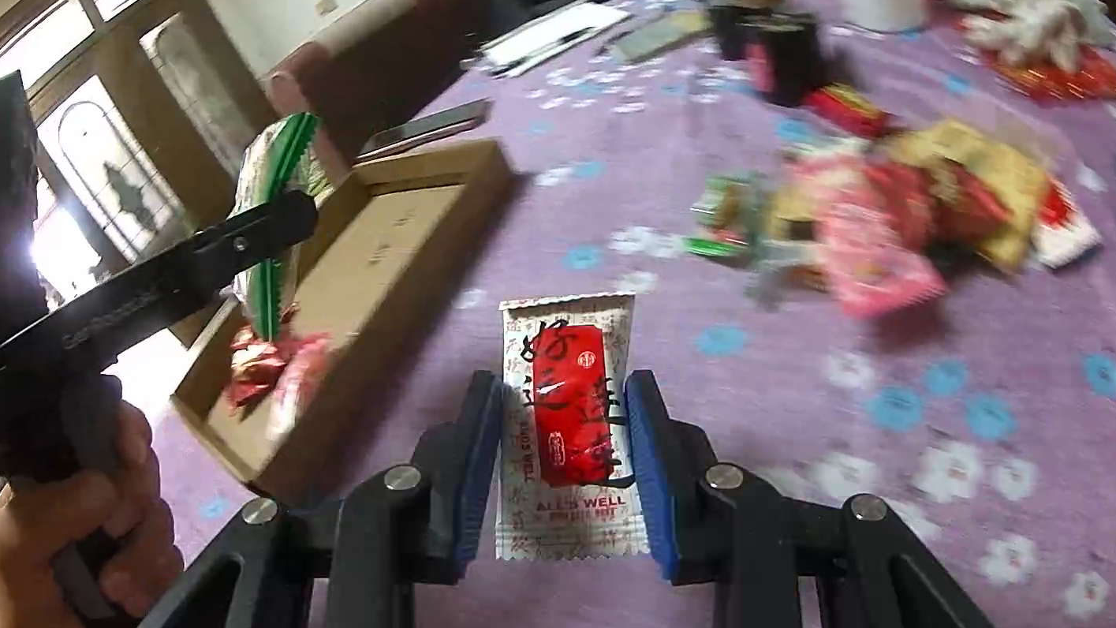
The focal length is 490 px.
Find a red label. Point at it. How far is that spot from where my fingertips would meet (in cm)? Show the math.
Where the fingertips would meet: pixel (567, 390), depth ≈ 12.9 cm
Red label: pixel (568, 394), depth ≈ 11.4 cm
Ahead = object depth - fingertip depth = 11.4 - 12.9 = -1.5 cm
Right of the fingertips ≈ 0.0 cm
Down from the fingertips ≈ -0.3 cm
Distance = sqrt(ahead^2 + right^2 + down^2) = sqrt((-1.5)^2 + 0.0^2 + (-0.3)^2) = 1.5 cm
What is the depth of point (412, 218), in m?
0.407
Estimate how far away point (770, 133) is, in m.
0.295
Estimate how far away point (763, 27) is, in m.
0.286
